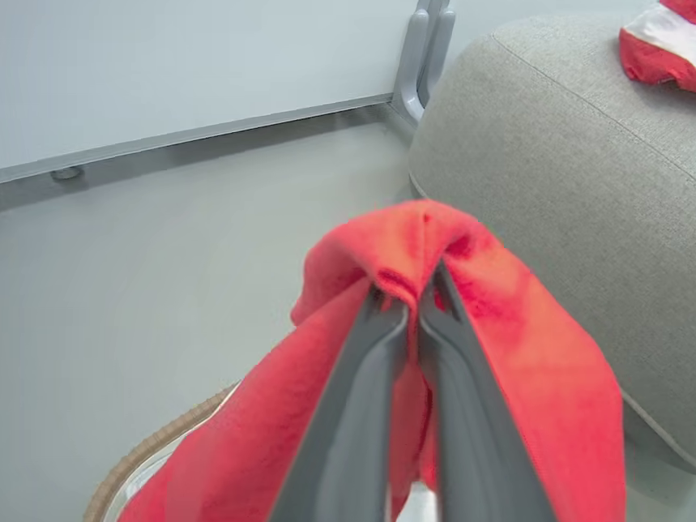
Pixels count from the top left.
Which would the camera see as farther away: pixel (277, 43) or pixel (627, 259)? pixel (277, 43)
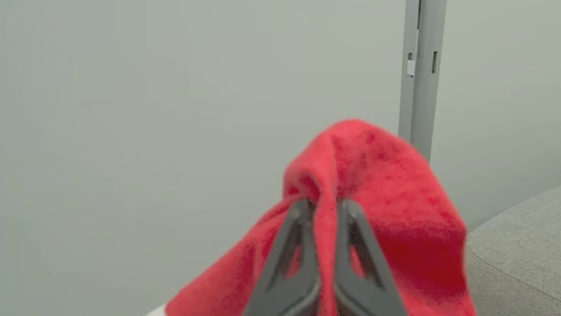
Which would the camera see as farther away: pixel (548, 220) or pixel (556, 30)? pixel (556, 30)
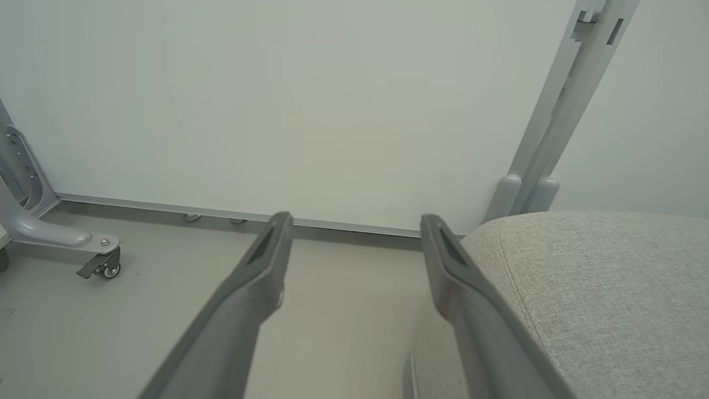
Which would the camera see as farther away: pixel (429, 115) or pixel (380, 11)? pixel (429, 115)
